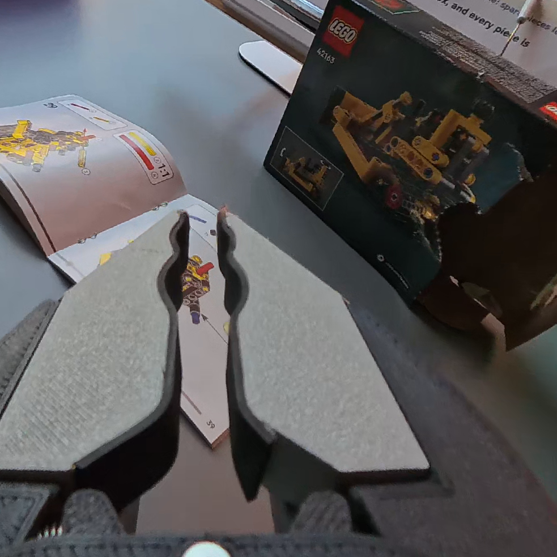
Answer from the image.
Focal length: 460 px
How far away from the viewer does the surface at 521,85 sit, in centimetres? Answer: 22.6
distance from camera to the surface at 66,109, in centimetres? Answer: 27.4
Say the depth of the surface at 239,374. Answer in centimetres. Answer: 8.0
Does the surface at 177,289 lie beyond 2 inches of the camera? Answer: Yes
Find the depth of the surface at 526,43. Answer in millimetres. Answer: 309
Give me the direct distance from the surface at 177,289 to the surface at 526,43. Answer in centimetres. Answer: 30.5
